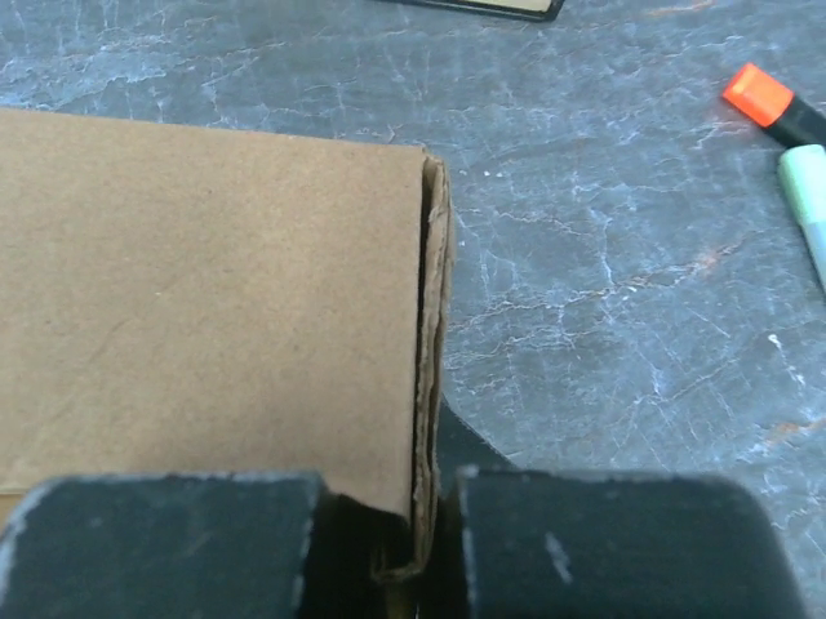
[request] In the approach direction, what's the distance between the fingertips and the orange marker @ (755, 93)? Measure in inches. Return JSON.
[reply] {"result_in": 8.2}
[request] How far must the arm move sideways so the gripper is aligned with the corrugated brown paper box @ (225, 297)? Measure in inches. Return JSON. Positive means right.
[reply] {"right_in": -1.2}
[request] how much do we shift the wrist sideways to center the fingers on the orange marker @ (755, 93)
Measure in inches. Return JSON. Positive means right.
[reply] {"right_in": 8.2}
